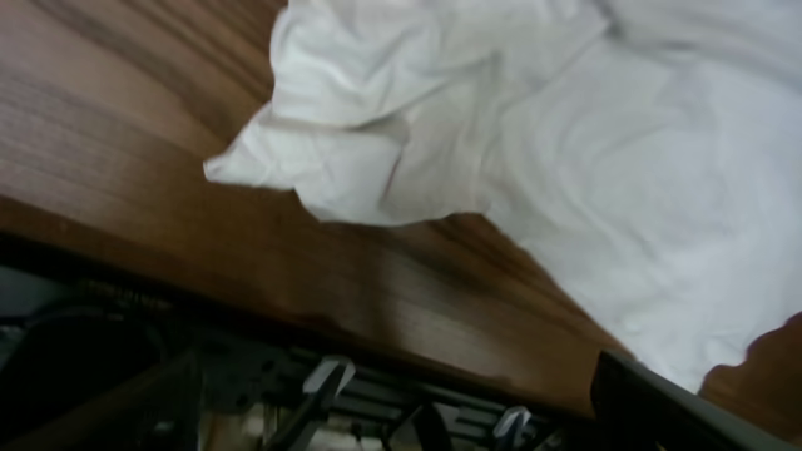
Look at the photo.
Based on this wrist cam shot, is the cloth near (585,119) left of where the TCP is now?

no

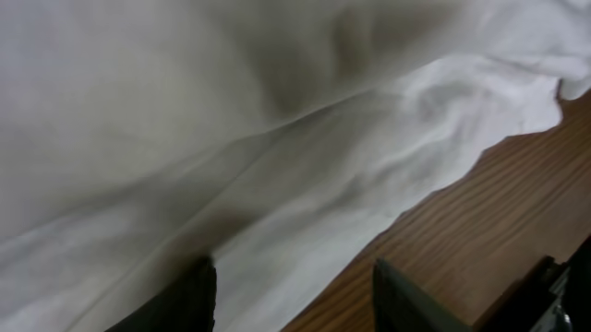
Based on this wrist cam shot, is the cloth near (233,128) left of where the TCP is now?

yes

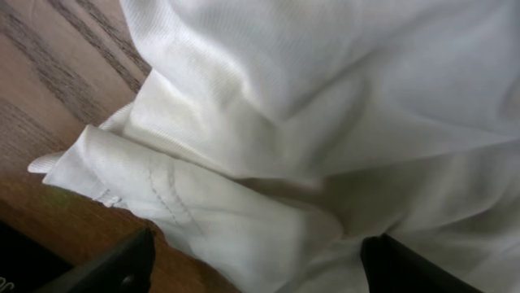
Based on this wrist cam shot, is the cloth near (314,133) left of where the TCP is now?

no

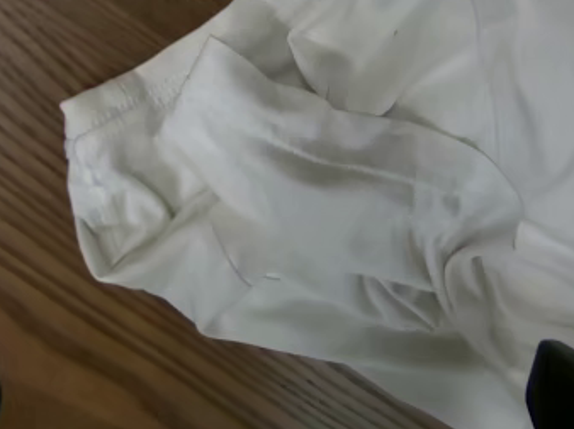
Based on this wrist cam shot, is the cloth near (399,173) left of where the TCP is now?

no

